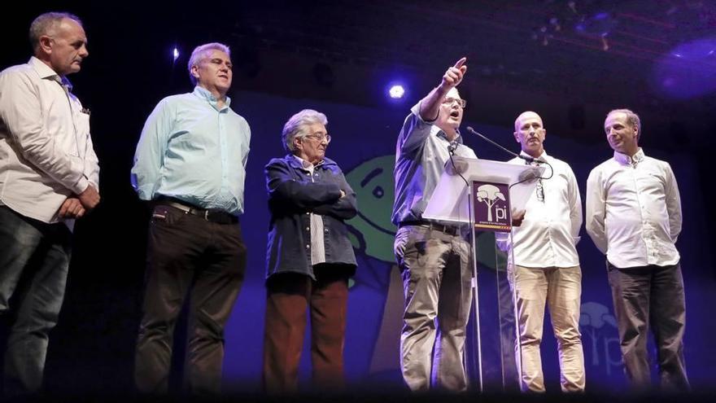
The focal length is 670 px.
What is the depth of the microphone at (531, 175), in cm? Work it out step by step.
Opposite edges: (518, 174), (540, 174)
True size across the view ~ 9.2 cm
Apparent size = 540 - 518 = 22 px
Distance = focal length * true size / apparent size = 670 * 9.2 / 22 = 280.2 cm
